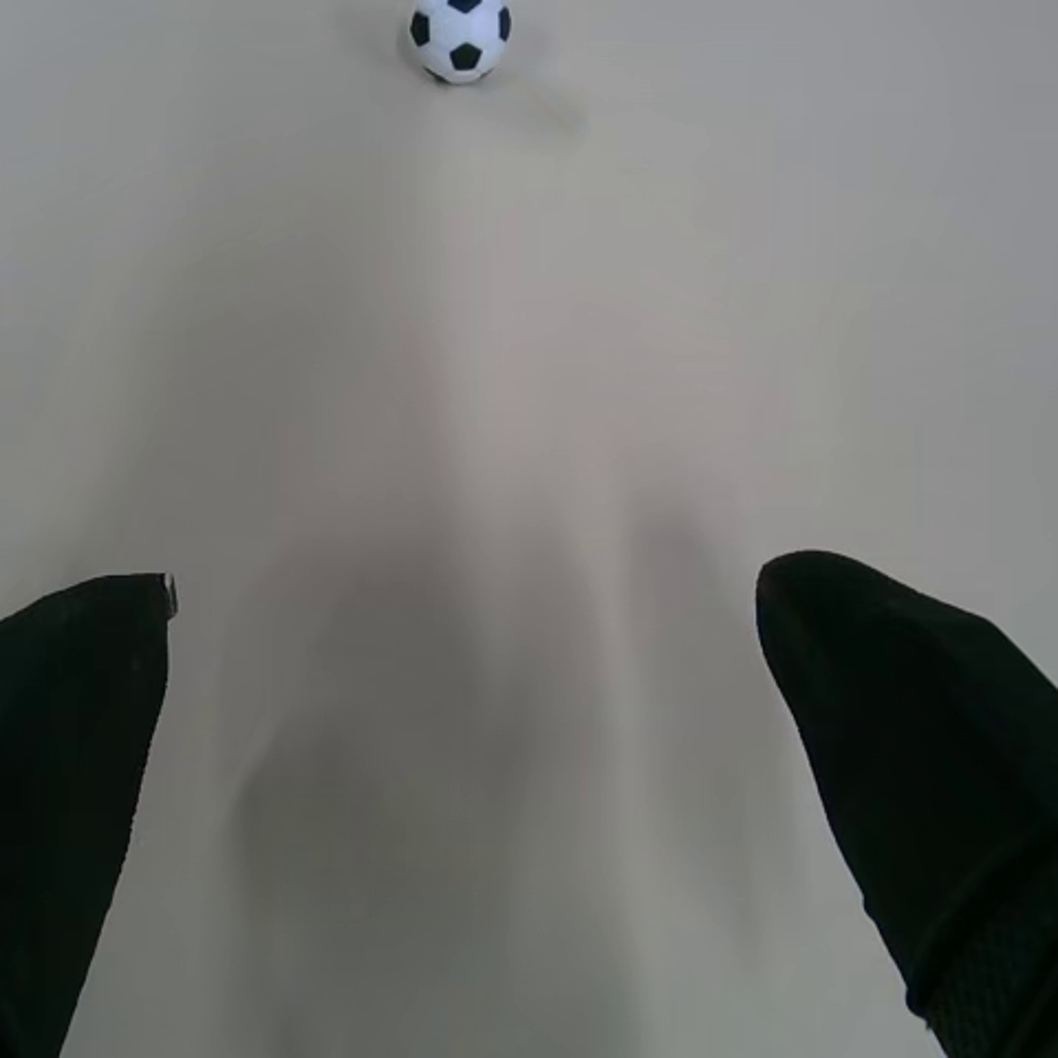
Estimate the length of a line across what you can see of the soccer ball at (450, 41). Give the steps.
True span ~ 2.0 cm
Opposite edges: (413, 41), (508, 41)
Span in pixels = 508 - 413 = 95 px
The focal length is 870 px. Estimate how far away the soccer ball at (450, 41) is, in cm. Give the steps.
Depth = focal length * true span / span in pixels = 870 * 2.0 / 95 = 18.3 cm
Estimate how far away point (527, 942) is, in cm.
11.2
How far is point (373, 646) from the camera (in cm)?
13.0
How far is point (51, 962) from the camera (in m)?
0.07
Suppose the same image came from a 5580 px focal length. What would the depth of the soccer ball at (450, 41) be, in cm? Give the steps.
Depth = focal length * true span / span in pixels = 5580 * 2.0 / 95 = 117.5 cm
